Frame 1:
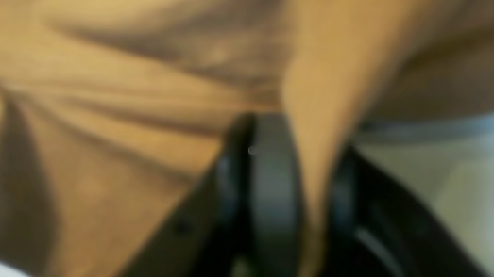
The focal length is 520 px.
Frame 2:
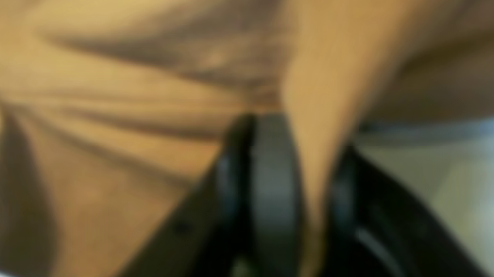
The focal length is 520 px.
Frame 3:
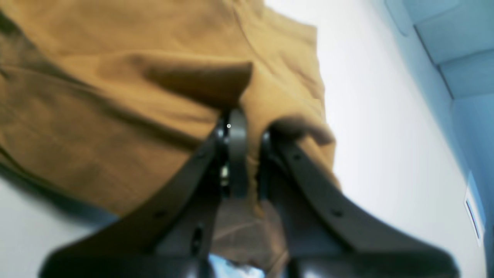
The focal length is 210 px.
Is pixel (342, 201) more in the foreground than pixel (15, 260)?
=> Yes
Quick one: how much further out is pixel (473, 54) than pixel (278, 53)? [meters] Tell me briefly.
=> The extra depth of pixel (473, 54) over pixel (278, 53) is 0.204 m.
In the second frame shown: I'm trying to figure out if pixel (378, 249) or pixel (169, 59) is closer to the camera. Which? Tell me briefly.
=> Depth-wise, of pixel (378, 249) and pixel (169, 59), the nearer is pixel (378, 249).
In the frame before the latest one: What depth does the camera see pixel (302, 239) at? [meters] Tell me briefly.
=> The camera's distance to pixel (302, 239) comes out to 0.090 m.
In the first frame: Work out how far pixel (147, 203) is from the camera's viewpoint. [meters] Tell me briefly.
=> The depth at pixel (147, 203) is 0.137 m.
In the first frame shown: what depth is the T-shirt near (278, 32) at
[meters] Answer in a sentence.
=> The estimated depth of the T-shirt near (278, 32) from the camera is 0.114 m.
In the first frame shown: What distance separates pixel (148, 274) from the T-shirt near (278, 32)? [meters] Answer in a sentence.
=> Measured in 3D, the distance from pixel (148, 274) to the T-shirt near (278, 32) is 0.062 m.
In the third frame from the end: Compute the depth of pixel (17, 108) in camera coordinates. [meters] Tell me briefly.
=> The range from the camera to pixel (17, 108) is 0.146 m.
